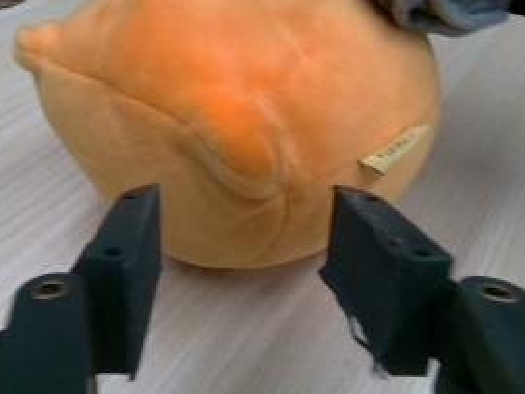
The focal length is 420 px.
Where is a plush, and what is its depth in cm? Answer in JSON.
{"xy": [228, 78], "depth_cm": 11.7}
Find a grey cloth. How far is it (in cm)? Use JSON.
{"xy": [450, 0], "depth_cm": 13.9}
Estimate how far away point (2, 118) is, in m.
0.231
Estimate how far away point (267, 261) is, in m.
0.137
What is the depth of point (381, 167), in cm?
11.5
